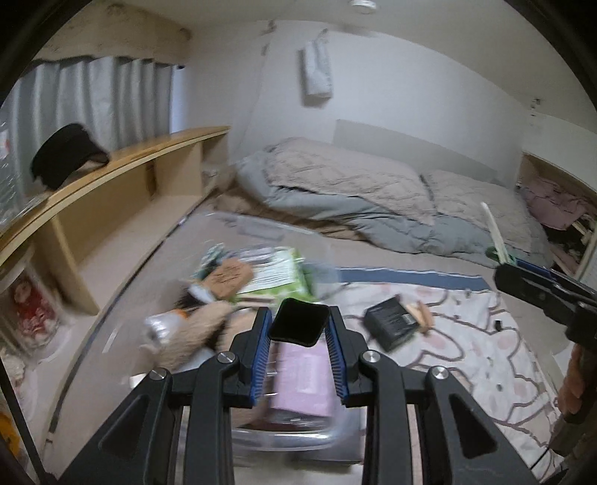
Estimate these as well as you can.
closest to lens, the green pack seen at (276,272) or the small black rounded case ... small black rounded case
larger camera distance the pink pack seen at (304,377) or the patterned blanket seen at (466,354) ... patterned blanket
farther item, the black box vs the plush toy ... black box
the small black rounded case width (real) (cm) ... 2.4
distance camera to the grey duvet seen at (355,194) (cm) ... 78.4
